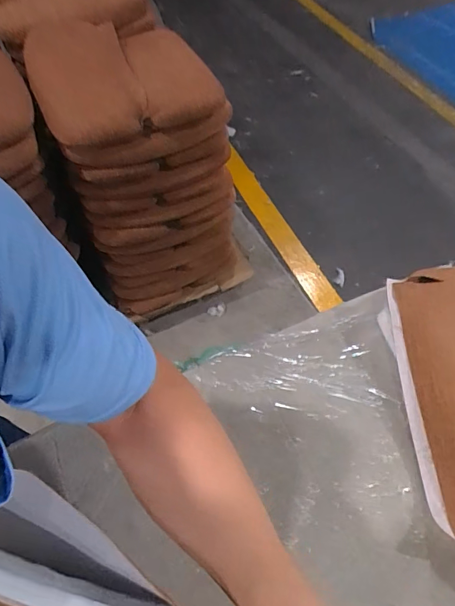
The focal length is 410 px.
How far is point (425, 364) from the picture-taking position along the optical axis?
1.900ft

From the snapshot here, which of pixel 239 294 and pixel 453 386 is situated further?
pixel 239 294

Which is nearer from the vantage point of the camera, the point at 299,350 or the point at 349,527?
the point at 349,527

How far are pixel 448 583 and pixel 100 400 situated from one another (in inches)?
18.78

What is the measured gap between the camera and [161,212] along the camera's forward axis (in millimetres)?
1185

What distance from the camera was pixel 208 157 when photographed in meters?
1.106

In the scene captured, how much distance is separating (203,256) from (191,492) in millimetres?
1122

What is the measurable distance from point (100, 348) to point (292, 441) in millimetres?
377

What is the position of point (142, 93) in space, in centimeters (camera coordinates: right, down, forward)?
(-20.0, -49.2, 97.5)

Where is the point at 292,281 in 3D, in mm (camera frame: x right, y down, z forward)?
(268, -89, 1704)

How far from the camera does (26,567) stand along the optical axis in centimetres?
34.4

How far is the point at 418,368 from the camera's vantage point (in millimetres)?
581

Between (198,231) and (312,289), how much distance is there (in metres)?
0.608

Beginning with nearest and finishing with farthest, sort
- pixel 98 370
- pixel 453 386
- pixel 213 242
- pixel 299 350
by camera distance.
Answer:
pixel 98 370 → pixel 453 386 → pixel 299 350 → pixel 213 242

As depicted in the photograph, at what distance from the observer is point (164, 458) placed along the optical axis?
0.317 meters

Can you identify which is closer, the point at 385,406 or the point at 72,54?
the point at 385,406

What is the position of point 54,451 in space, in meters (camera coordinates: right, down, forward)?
(-0.235, 0.203, 0.565)

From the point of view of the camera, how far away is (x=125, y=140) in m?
0.974

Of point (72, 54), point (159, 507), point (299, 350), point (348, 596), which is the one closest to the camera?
point (159, 507)

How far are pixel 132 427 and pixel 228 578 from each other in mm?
130

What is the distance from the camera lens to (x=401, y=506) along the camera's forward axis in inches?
20.82

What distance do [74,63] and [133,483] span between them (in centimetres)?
102.3

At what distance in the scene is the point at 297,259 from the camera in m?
1.763
